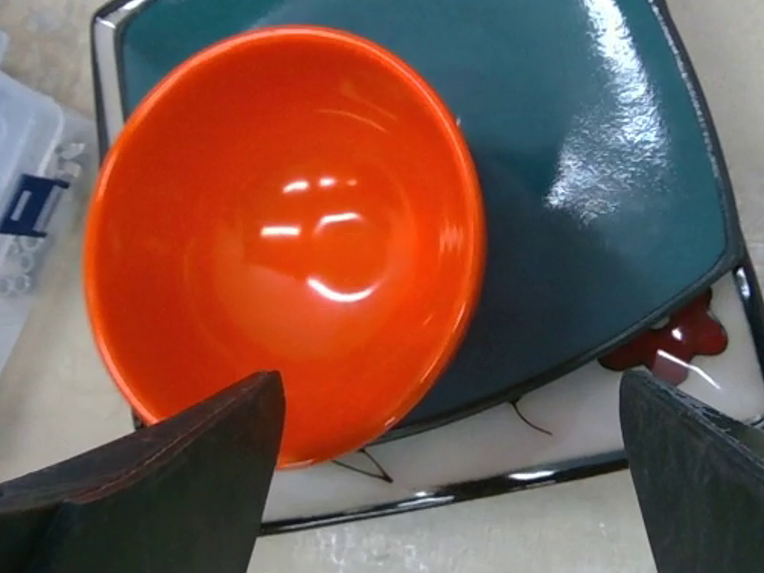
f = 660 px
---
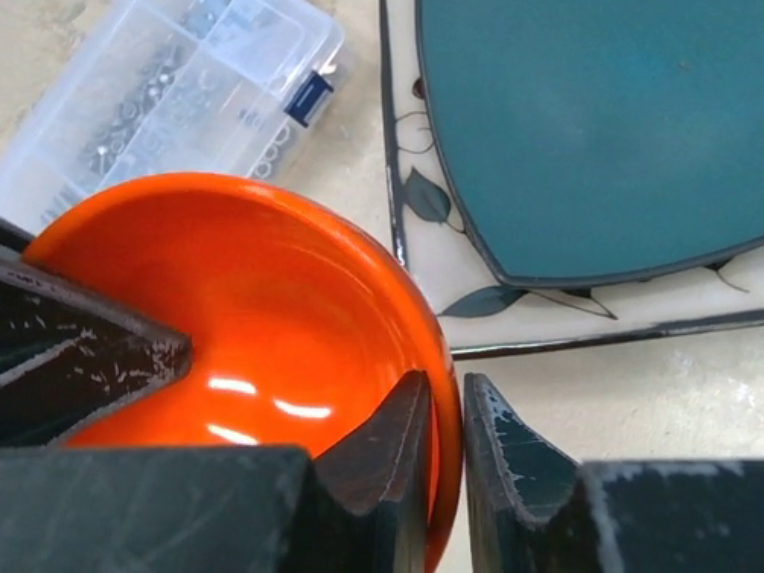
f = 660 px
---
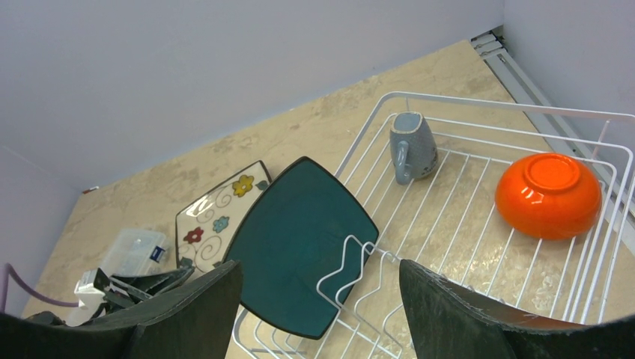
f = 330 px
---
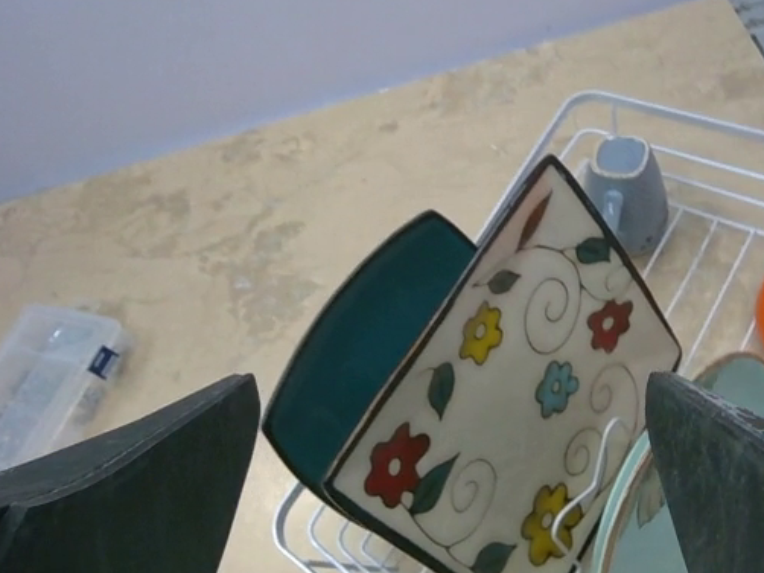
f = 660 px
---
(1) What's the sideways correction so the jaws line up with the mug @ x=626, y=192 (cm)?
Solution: right 13.2
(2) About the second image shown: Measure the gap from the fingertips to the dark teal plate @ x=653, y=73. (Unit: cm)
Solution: 19.6
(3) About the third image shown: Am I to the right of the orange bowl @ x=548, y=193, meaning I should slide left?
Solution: Nope
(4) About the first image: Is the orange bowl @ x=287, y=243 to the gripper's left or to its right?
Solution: left
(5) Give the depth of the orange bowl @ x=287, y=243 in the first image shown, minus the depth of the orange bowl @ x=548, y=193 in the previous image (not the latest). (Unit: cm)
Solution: -15.7
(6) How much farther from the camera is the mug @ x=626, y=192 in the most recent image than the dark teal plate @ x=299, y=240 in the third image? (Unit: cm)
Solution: 11.0
